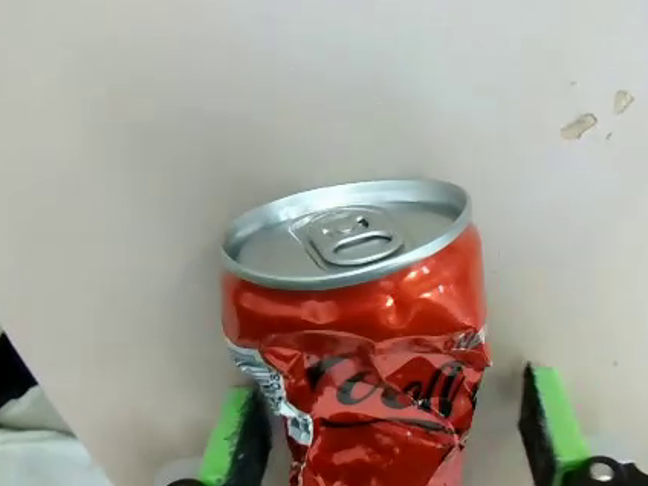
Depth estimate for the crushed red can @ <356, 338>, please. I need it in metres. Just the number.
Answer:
0.092
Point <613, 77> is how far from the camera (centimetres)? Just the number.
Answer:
12.4
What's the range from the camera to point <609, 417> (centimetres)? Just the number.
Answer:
15.3
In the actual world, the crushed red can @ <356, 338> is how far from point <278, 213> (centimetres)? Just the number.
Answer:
3.1
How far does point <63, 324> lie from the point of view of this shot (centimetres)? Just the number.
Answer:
14.5
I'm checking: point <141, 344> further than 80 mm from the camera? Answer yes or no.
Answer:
yes
